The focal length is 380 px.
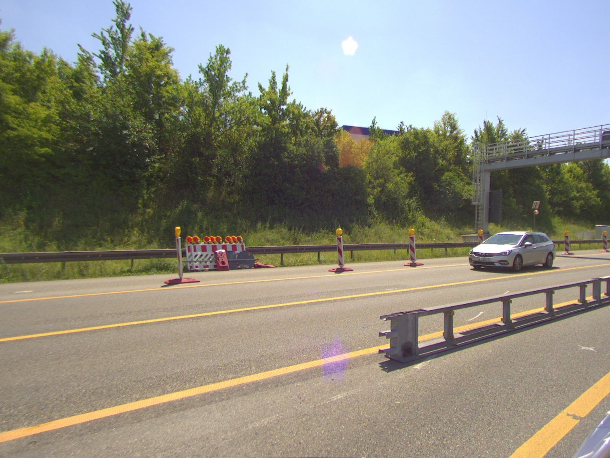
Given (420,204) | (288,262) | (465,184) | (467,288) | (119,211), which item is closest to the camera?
(467,288)

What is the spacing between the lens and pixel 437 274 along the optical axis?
1226 centimetres

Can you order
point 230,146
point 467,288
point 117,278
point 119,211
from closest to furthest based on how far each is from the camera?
point 467,288 < point 117,278 < point 119,211 < point 230,146

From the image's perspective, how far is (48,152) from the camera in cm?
1719

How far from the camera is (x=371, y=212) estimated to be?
27.1m

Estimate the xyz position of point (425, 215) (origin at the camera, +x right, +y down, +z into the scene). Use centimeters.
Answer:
(950, -106, 2958)

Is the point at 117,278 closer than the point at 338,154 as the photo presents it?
Yes

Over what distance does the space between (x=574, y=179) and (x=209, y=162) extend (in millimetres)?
47173

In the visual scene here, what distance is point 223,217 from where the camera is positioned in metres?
20.4

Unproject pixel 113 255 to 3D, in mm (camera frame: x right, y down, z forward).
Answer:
(-6374, 846, 12840)

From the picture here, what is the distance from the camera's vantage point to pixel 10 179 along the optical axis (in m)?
17.0

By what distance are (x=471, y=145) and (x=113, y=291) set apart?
35375 millimetres

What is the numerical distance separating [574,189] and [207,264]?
48.3 m

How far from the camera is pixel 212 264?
14130 mm

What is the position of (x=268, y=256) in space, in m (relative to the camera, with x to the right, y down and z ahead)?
(-1.53, 1.10, 16.05)

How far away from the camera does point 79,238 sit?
1534 cm

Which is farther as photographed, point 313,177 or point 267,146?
point 313,177

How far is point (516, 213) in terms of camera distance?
37740 millimetres

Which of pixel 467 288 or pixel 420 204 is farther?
pixel 420 204

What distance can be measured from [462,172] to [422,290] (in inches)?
1092

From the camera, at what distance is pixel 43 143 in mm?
18456

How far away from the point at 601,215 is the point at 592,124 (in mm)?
35192

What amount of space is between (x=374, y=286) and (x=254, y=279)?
3.60 m
